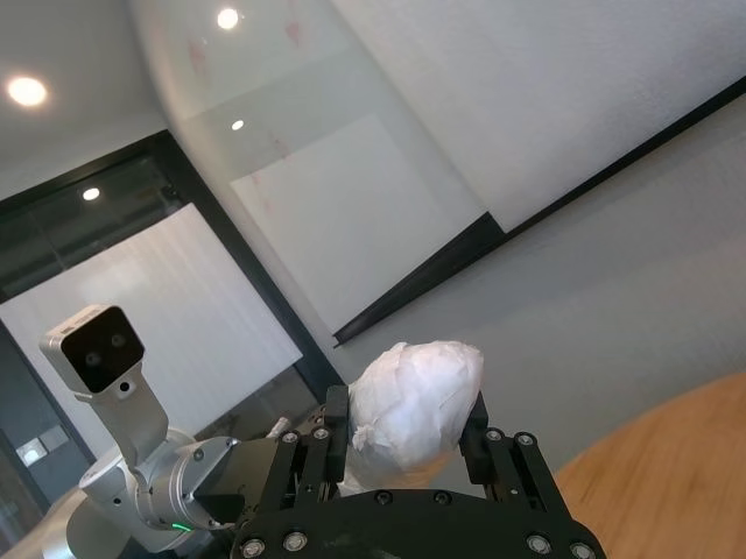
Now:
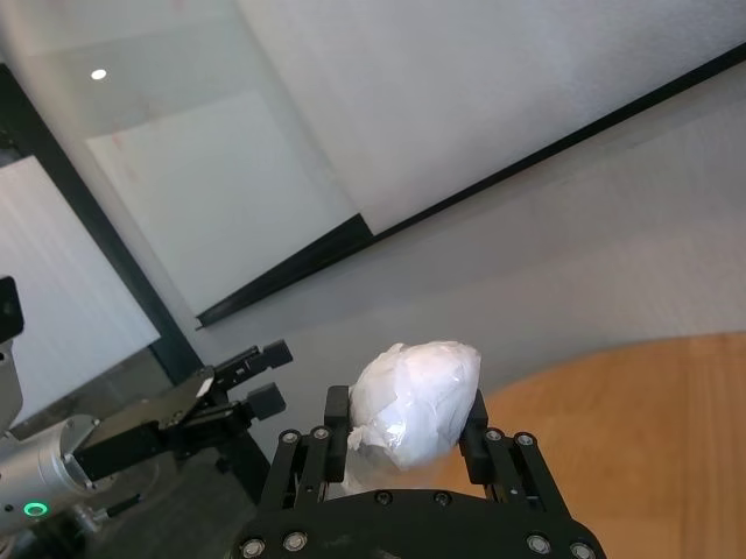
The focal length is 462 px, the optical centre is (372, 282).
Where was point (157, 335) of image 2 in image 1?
[300, 355]
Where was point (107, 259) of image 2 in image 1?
[254, 287]
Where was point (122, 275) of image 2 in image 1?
[267, 301]
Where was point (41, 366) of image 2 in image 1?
[207, 385]
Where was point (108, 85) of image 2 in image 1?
[247, 132]
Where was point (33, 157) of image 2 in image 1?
[191, 204]
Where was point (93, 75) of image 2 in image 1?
[234, 126]
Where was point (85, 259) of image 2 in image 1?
[236, 288]
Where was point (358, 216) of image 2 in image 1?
[487, 214]
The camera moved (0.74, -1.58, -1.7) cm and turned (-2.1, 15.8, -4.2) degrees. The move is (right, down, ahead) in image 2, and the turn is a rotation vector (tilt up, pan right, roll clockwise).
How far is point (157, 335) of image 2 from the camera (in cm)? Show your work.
Same point in image 1: (300, 355)
Lens distortion: small
Corrected for the turn = (300, 355) rotated by (2.1, -15.8, 4.2) degrees = (156, 332)
Disparity in y = 332 - 335 = -3 px, too small to triangulate
Depth ≈ 220.1 cm
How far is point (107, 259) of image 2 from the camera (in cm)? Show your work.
Same point in image 1: (254, 287)
Lens distortion: small
Corrected for the turn = (254, 287) rotated by (2.1, -15.8, 4.2) degrees = (104, 255)
Disparity in y = 255 - 259 = -4 px, too small to triangulate
Depth ≈ 213.4 cm
